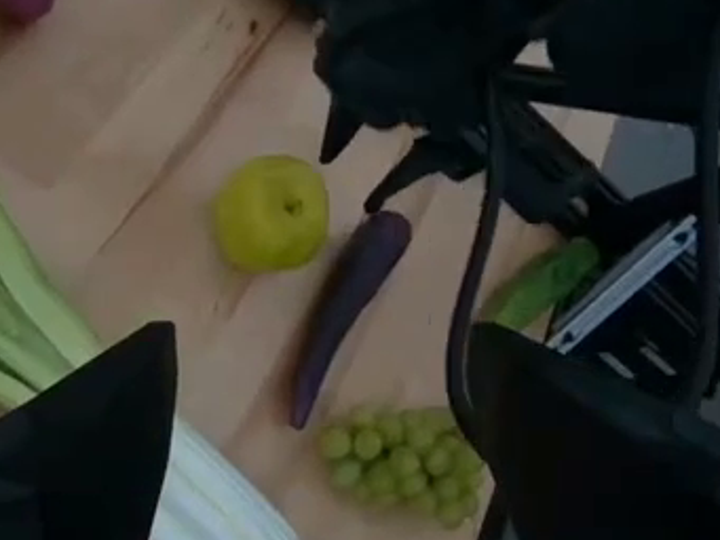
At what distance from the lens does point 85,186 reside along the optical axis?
0.405 m

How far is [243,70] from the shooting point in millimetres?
496

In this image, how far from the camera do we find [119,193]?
1.367 ft

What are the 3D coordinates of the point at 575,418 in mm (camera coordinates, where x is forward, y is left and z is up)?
(81, -24, -17)

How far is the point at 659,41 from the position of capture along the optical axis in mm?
234

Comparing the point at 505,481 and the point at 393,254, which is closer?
the point at 505,481

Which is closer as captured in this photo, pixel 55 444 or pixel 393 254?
pixel 55 444

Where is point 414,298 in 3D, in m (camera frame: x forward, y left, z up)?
(0.541, -0.040, -0.021)

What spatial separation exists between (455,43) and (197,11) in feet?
0.886

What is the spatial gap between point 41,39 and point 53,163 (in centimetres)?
8.6

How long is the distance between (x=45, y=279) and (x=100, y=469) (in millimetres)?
329

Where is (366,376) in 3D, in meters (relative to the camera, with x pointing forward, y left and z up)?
(0.496, -0.002, -0.076)

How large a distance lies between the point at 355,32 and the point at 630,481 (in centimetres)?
24.1

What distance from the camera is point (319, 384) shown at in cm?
45.2

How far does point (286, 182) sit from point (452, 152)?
12.3 cm

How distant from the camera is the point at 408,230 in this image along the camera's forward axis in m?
0.496

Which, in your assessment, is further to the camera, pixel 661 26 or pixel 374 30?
pixel 374 30

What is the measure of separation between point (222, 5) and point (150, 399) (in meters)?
0.475

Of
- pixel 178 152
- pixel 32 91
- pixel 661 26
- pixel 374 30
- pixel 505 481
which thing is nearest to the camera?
pixel 505 481

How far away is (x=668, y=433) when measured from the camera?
74 millimetres

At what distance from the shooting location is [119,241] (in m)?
0.409

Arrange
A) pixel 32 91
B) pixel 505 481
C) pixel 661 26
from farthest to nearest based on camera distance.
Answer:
1. pixel 32 91
2. pixel 661 26
3. pixel 505 481

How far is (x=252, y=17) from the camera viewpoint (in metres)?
0.513
